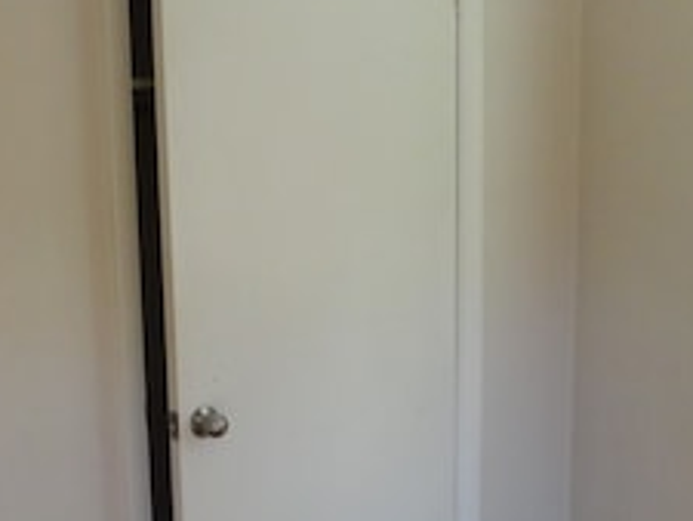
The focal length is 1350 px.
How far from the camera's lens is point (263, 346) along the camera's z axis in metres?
2.64

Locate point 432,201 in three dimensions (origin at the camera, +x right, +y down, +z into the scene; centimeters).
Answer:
(18, -12, 288)

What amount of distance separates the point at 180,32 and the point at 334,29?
0.34 m

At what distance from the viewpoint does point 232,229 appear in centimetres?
257

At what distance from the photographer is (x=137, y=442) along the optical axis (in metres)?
2.63

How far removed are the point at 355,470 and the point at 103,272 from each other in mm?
698

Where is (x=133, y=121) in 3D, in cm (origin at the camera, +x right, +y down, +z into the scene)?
(-42, -27, 264)

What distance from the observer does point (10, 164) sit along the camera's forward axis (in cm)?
245

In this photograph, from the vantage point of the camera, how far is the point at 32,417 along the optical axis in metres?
2.51

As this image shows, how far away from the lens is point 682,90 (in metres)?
2.82

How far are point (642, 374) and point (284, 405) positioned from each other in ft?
2.65

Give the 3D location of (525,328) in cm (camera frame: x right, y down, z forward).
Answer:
(40, 16, 310)

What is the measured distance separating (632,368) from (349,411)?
65cm

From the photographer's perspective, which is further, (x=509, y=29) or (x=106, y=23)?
(x=509, y=29)

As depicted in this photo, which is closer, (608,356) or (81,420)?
(81,420)

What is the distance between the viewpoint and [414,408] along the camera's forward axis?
2.92 metres

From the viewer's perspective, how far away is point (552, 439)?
10.4 feet

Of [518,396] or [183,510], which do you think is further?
[518,396]

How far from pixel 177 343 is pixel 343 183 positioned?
473 mm

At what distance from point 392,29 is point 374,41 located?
5cm

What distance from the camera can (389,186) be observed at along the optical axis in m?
2.80
